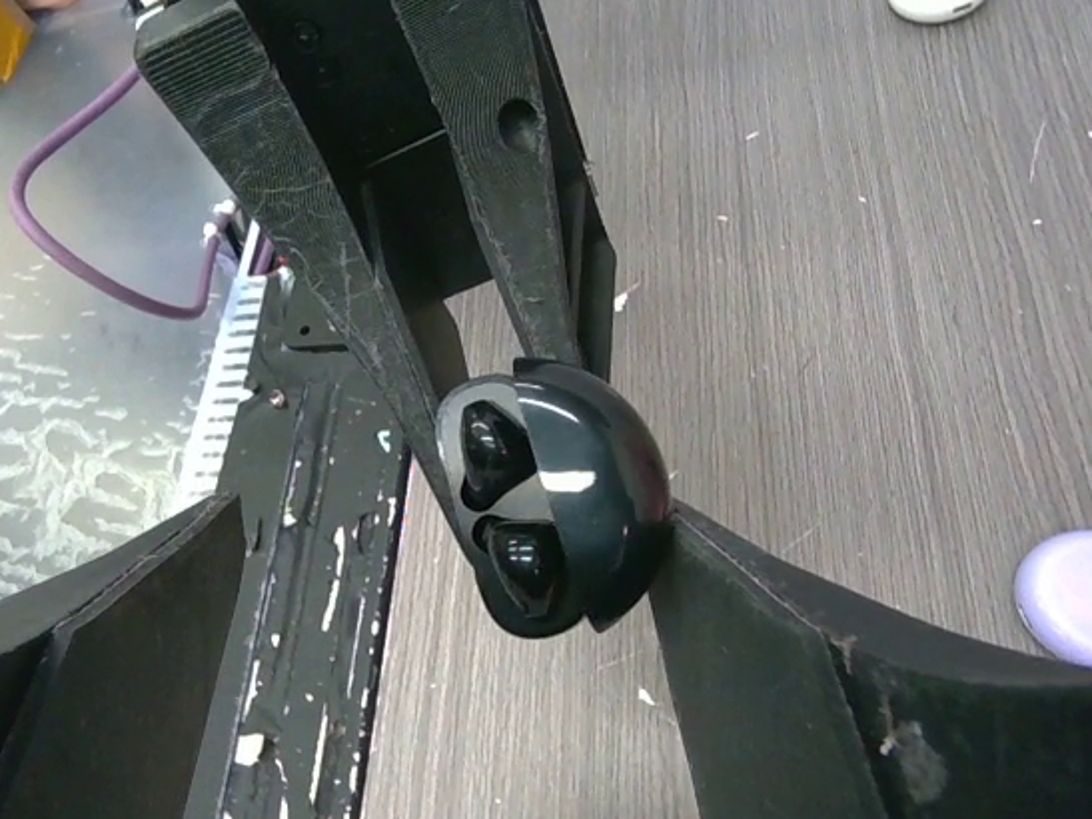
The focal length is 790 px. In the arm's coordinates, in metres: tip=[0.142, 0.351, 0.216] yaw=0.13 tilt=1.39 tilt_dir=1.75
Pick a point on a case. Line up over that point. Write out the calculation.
Case: at (595, 510)
Spot straight below the gripper: (444, 517)
Error right in the picture ≈ 0.030 m
Error up in the picture ≈ -0.011 m
Picture right, in the arm's axes = (cos(yaw), sin(yaw)) = (cos(0.13), sin(0.13)) = (0.992, 0.130)
Picture up, in the arm's axes = (-sin(yaw), cos(yaw)) = (-0.130, 0.992)
Move = error right · picture right + error up · picture up = 0.030 · (0.992, 0.130) + (-0.011) · (-0.130, 0.992) = (0.031, -0.007) m
Goal = tip + move = (0.142, 0.351) + (0.031, -0.007) = (0.173, 0.344) m
Distance to move = √(0.031² + (-0.007)²) = 0.032 m
Lined up before moving (within 0.02 m)? 0.032 ≥ 0.02, so no
